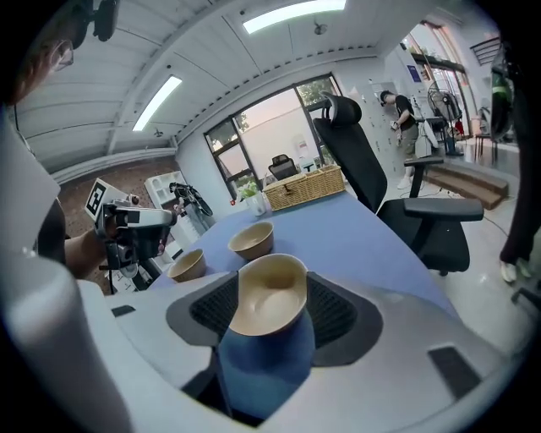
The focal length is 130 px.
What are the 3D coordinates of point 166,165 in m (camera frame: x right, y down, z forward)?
(-3.035, -1.359, 2.939)

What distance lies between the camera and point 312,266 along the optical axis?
20.5 cm

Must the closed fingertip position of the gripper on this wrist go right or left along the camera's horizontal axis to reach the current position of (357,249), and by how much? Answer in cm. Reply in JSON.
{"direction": "right", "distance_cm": 15.4}

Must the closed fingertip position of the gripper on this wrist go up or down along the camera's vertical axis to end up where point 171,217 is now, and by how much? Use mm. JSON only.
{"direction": "up", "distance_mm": 45}

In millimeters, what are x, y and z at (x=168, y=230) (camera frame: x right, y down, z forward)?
(-187, 32, 192)

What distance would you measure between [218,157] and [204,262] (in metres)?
3.705

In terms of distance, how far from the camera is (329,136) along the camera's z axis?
0.405 m

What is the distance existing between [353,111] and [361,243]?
0.682m

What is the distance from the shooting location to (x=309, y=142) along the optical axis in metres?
2.721

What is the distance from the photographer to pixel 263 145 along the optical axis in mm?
2981

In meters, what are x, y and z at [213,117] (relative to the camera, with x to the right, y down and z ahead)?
(-1.538, -2.493, 2.704)

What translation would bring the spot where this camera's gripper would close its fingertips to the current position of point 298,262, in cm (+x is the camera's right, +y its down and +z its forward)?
(4.4, 1.6, 6.1)

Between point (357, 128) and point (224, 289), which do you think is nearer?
point (224, 289)

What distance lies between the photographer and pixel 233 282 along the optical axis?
0.283ft

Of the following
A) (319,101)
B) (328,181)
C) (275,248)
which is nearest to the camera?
(275,248)

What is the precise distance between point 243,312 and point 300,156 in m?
2.672

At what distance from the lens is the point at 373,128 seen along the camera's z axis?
1678 millimetres

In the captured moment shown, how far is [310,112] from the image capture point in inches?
95.35

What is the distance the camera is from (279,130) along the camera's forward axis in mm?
2753

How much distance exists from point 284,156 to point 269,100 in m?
1.644

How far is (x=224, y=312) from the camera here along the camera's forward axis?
71 millimetres

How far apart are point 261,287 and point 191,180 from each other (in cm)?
427.9

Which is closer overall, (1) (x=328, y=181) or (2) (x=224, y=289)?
(2) (x=224, y=289)

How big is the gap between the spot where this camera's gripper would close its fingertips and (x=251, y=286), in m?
0.099

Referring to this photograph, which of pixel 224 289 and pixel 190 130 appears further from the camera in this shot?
pixel 190 130

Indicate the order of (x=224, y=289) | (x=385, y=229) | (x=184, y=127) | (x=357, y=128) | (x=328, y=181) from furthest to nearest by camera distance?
(x=184, y=127)
(x=357, y=128)
(x=328, y=181)
(x=385, y=229)
(x=224, y=289)

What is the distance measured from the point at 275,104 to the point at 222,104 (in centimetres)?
125.7
